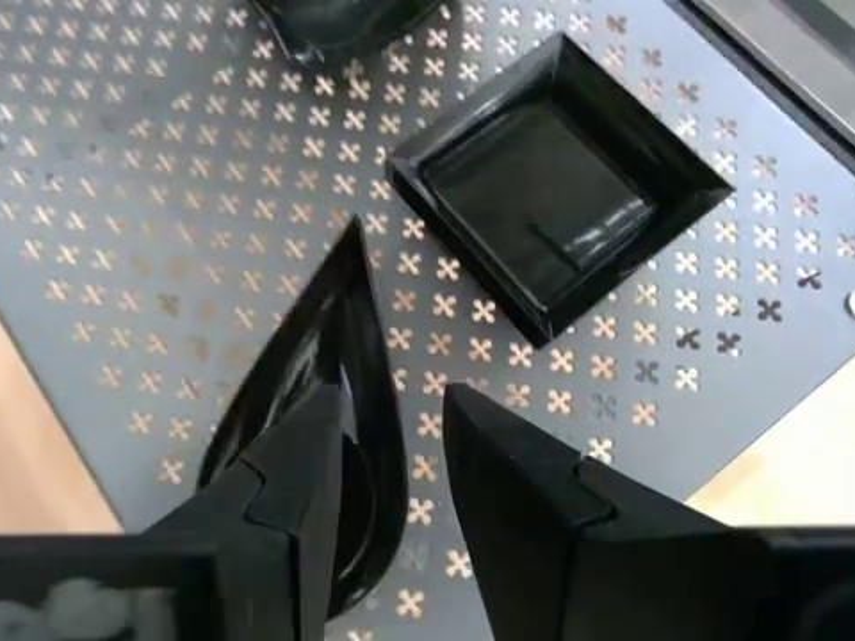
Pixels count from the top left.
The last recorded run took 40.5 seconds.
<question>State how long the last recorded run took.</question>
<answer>40.5 seconds</answer>
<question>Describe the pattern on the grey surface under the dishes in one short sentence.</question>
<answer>It has rows of small X-shaped cutouts.</answer>
<question>Project the fingertip-to-small square plate located at 563,178 vector onto the approach axis: how long is it (m)?</question>
<answer>0.059 m</answer>
<question>Before grasping, in my camera's picture, do I need to go up or down to point straight at the small square plate located at 563,178?</question>
<answer>up</answer>
<question>Distance from the end of the fingers to the black teardrop plate located at 316,364, please. Report lengths in m.</question>
<answer>0.045 m</answer>
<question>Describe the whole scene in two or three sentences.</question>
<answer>Glossy black dishes, one square, one teardrop-shaped and one only partly in view at the top, rest on a grey perforated surface. Black gripper fingers reach in from the bottom, with one overlapping the teardrop dish. Pale wood-coloured areas show at the left and right edges.</answer>
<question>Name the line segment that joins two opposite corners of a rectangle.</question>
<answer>A diagonal</answer>
<question>Where does the small square plate located at 563,178 sit, left or right, with respect to the gripper?</question>
<answer>right</answer>
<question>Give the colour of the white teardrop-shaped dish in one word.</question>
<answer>Black</answer>
